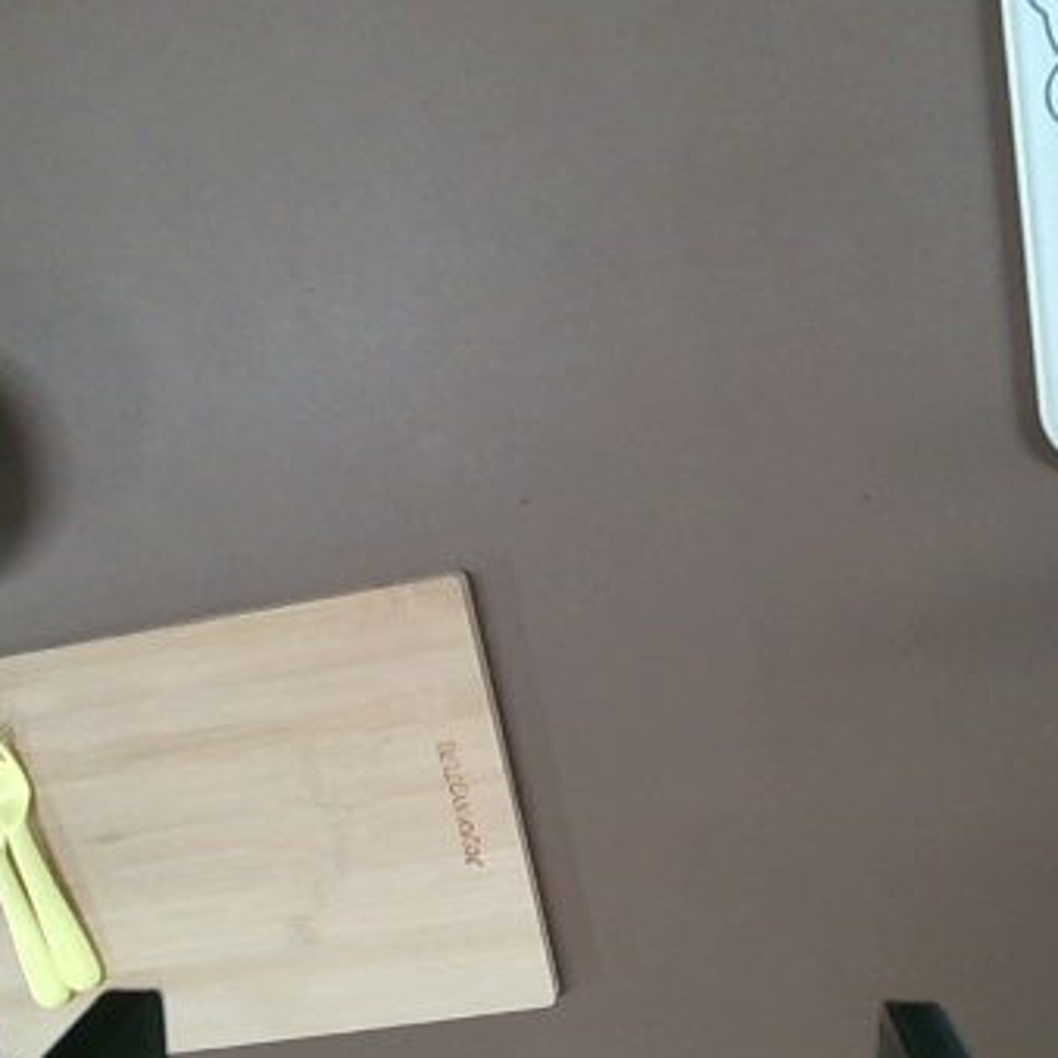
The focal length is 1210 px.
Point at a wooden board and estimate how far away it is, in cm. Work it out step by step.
Pixel: (282, 819)
Endpoints: (179, 628), (254, 1040)
Apparent size = sqrt((254 - 179)**2 + (1040 - 628)**2) = 419 px
True size ~ 23.5 cm
Distance = focal length * true size / apparent size = 1210 * 23.5 / 419 = 67.9 cm
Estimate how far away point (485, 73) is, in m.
0.567
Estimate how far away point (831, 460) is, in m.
0.590
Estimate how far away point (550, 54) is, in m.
0.562
